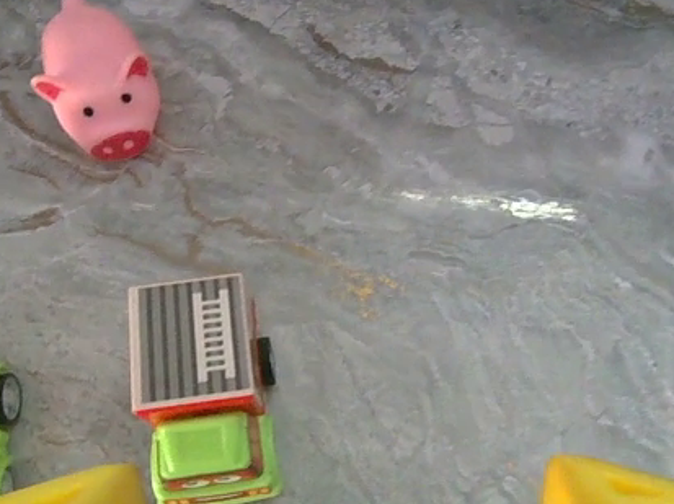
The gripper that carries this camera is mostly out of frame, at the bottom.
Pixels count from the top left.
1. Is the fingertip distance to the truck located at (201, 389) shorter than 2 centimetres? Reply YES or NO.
NO.
